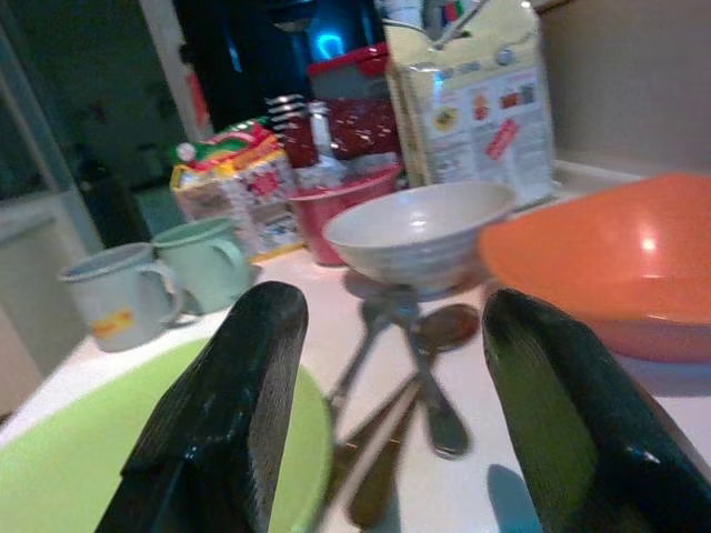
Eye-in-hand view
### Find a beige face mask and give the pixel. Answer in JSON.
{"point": null}

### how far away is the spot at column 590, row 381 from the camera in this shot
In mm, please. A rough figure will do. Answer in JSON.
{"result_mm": 64}

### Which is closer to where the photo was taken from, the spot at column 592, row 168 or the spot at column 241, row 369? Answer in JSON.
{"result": "spot at column 241, row 369"}

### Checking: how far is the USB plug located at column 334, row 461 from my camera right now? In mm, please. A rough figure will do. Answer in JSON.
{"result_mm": null}

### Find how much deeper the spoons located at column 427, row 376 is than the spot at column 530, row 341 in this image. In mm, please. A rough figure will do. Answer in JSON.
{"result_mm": 184}

